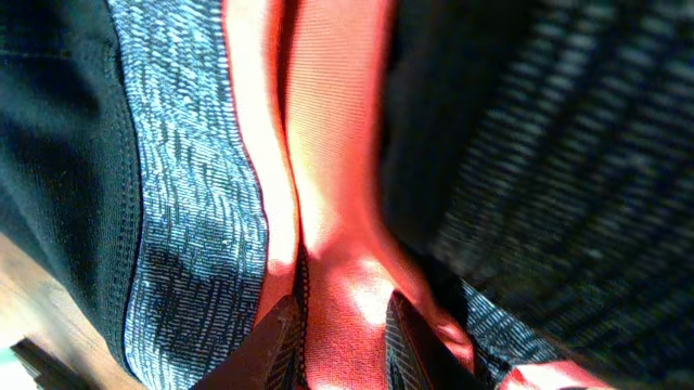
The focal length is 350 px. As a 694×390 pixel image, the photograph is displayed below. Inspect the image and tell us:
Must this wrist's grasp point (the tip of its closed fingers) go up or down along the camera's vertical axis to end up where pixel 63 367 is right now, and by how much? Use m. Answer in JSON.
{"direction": "down", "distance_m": 0.205}

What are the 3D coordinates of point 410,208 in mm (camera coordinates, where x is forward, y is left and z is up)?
(88, -17, -4)

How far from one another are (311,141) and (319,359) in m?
0.07

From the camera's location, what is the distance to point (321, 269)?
101mm

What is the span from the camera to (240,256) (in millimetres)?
115

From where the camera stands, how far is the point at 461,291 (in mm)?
92

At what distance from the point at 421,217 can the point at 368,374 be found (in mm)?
50

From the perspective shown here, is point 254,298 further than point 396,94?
Yes

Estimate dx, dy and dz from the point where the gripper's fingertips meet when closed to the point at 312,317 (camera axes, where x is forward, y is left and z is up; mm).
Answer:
(10, 9, -2)

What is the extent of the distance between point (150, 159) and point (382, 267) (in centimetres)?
8.7

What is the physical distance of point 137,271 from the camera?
133 millimetres

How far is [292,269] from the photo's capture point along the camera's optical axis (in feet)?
0.34

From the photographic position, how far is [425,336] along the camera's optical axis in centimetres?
7.0

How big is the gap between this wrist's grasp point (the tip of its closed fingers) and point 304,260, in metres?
0.02

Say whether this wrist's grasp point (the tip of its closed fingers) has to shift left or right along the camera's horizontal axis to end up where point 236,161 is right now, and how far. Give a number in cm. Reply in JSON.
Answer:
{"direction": "left", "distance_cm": 3.1}

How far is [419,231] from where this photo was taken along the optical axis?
90 mm

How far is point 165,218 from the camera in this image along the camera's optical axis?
124 millimetres

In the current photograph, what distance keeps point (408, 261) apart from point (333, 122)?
41 millimetres

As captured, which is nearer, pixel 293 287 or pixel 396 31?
pixel 396 31

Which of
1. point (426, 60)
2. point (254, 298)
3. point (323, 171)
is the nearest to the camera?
point (426, 60)

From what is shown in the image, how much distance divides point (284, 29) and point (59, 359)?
0.60m

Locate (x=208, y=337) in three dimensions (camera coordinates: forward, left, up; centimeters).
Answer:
(12.8, 4.9, -5.3)

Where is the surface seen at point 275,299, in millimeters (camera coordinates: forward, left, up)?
(110, 21, -33)

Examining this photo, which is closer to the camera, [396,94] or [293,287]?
[396,94]

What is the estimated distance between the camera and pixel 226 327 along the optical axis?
124 millimetres

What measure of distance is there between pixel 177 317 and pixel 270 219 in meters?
0.06

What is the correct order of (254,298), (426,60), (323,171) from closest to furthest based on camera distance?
(426,60) < (323,171) < (254,298)
